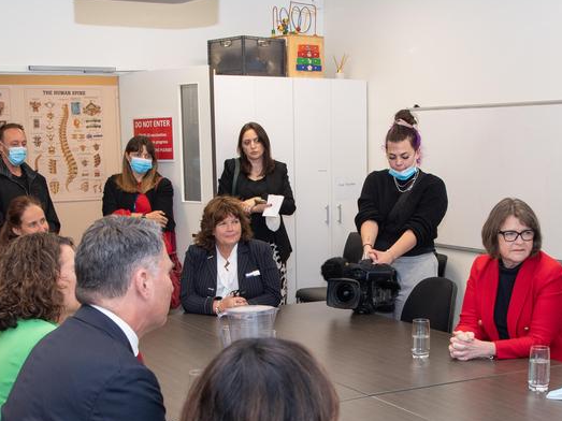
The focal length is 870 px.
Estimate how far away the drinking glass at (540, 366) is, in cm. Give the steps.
Endpoints: (540, 345), (538, 393)
Actual size ≈ 15.3 cm
Size in the image = √((540 - 538)² + (393 - 345)²) = 48 px
Depth = focal length · actual size / size in the image = 870 · 15.3 / 48 = 277.3 cm
